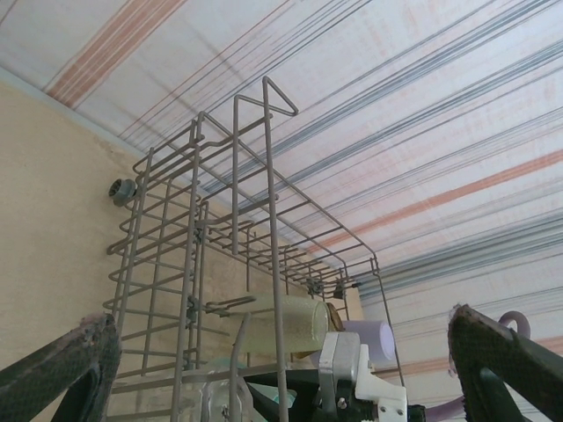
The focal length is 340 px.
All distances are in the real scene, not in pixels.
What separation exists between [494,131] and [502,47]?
167mm

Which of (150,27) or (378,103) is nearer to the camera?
(150,27)

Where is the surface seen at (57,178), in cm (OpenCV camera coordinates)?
(-24.6, -3.4, 38.0)

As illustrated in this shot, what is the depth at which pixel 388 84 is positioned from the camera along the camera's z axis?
47.0 centimetres

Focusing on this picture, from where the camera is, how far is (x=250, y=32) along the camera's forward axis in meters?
0.39

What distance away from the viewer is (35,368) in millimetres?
64

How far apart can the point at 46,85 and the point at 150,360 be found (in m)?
0.35

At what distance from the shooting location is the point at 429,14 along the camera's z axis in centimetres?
39.2

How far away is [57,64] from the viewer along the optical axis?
39.9 centimetres

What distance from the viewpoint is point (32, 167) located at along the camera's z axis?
1.184 feet

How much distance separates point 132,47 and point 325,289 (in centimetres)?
56.9

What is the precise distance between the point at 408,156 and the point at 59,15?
0.53m

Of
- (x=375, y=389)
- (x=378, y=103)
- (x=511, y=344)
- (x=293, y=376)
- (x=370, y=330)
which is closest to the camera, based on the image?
(x=511, y=344)

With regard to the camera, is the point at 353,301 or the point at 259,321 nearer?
the point at 259,321

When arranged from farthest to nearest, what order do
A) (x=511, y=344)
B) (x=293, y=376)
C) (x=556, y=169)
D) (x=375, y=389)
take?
(x=556, y=169) > (x=293, y=376) > (x=375, y=389) > (x=511, y=344)

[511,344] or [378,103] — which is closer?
[511,344]

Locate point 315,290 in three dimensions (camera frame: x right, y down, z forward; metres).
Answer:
(0.077, 0.169, 0.710)

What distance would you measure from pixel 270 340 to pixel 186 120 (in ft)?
1.06

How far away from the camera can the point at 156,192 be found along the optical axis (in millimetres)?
490

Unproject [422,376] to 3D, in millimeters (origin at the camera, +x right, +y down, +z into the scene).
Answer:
(376, 437, 883)

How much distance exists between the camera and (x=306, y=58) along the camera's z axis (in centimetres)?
42.6

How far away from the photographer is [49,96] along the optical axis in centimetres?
42.6

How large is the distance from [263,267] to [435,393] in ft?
1.95
